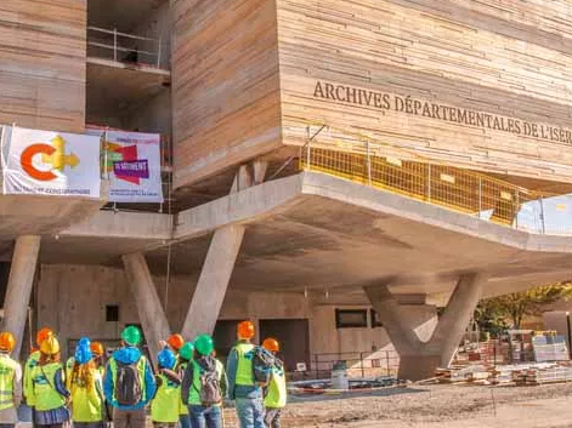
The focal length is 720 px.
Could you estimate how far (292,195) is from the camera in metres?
16.8

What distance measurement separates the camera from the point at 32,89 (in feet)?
58.2

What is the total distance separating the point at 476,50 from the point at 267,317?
604 inches

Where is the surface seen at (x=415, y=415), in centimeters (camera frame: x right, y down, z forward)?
(281, 441, 1628)

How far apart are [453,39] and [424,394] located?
10688 mm

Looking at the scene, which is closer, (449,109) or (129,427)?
(129,427)

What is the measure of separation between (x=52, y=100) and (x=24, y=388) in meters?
10.7

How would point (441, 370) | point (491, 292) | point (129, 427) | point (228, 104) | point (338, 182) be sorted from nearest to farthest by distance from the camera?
1. point (129, 427)
2. point (338, 182)
3. point (228, 104)
4. point (441, 370)
5. point (491, 292)

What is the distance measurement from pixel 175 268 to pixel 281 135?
10796mm

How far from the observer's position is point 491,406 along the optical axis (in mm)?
17707

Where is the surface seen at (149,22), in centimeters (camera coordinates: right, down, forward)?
(-489, -691, 2566)

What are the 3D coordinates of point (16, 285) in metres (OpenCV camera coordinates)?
(-7.53, 2.01, 19.53)

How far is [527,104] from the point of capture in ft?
81.0

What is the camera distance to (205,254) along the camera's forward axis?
2395 centimetres

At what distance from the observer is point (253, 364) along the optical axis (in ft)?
31.8

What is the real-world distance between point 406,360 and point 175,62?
13.5m

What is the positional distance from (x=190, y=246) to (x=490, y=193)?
9.86 metres

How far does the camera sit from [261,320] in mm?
34039

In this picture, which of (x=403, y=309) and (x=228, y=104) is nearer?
(x=228, y=104)

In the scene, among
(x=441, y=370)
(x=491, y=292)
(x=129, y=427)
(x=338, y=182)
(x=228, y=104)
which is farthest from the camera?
(x=491, y=292)

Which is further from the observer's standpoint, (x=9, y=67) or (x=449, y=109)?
(x=449, y=109)

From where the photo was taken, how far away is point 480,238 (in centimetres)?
2094

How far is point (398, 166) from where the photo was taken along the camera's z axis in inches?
779
